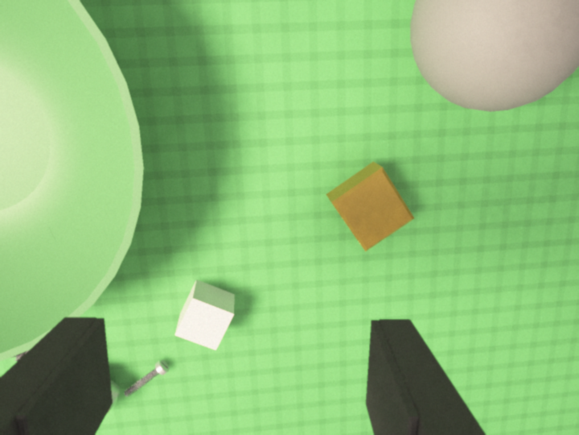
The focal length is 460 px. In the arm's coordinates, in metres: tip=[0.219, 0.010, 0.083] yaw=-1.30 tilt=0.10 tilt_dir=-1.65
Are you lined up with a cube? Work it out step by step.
Cube: at (206, 315)
Spot straight below the gripper: (238, 219)
Error right in the image: about -0.016 m
Error up in the image: about -0.040 m
Image right, in the arm's axes = (cos(yaw), sin(yaw)) = (cos(-1.30), sin(-1.30)) = (0.267, -0.964)
Image up, in the arm's axes = (-sin(yaw), cos(yaw)) = (0.964, 0.267)
Move = error right * image right + error up * image up = -0.016 * (0.267, -0.964) + (-0.040) * (0.964, 0.267) = (-0.043, 0.005) m
Target = tip + move = (0.219, 0.010) + (-0.043, 0.005) = (0.176, 0.015) m
Distance to move = sqrt((-0.043)^2 + 0.005^2) = 0.043 m
Lined up (within 0.02 m)? 0.043 >= 0.02, so no
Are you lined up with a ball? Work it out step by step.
Ball: at (494, 49)
Spot straight below the gripper: (238, 219)
Error right in the image: about 0.087 m
Error up in the image: about 0.077 m
Image right, in the arm's axes = (cos(yaw), sin(yaw)) = (cos(-1.30), sin(-1.30)) = (0.267, -0.964)
Image up, in the arm's axes = (-sin(yaw), cos(yaw)) = (0.964, 0.267)
Move = error right * image right + error up * image up = 0.087 * (0.267, -0.964) + 0.077 * (0.964, 0.267) = (0.097, -0.063) m
Target = tip + move = (0.219, 0.010) + (0.097, -0.063) = (0.316, -0.053) m
Distance to move = sqrt(0.097^2 + (-0.063)^2) = 0.116 m
Lined up (within 0.02 m)? 0.116 >= 0.02, so no
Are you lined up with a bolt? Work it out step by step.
Bolt: at (148, 377)
Spot straight below the gripper: (238, 219)
Error right in the image: about -0.048 m
Error up in the image: about -0.084 m
Image right, in the arm's axes = (cos(yaw), sin(yaw)) = (cos(-1.30), sin(-1.30)) = (0.267, -0.964)
Image up, in the arm's axes = (-sin(yaw), cos(yaw)) = (0.964, 0.267)
Move = error right * image right + error up * image up = -0.048 * (0.267, -0.964) + (-0.084) * (0.964, 0.267) = (-0.094, 0.024) m
Target = tip + move = (0.219, 0.010) + (-0.094, 0.024) = (0.125, 0.034) m
Distance to move = sqrt((-0.094)^2 + 0.024^2) = 0.097 m
Lined up (within 0.02 m)? 0.097 >= 0.02, so no
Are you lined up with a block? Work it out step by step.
Block: at (370, 205)
Spot straight below the gripper: (238, 219)
Error right in the image: about 0.060 m
Error up in the image: about 0.010 m
Image right, in the arm's axes = (cos(yaw), sin(yaw)) = (cos(-1.30), sin(-1.30)) = (0.267, -0.964)
Image up, in the arm's axes = (-sin(yaw), cos(yaw)) = (0.964, 0.267)
Move = error right * image right + error up * image up = 0.060 * (0.267, -0.964) + 0.010 * (0.964, 0.267) = (0.026, -0.055) m
Target = tip + move = (0.219, 0.010) + (0.026, -0.055) = (0.245, -0.045) m
Distance to move = sqrt(0.026^2 + (-0.055)^2) = 0.061 m
Lined up (within 0.02 m)? 0.061 >= 0.02, so no
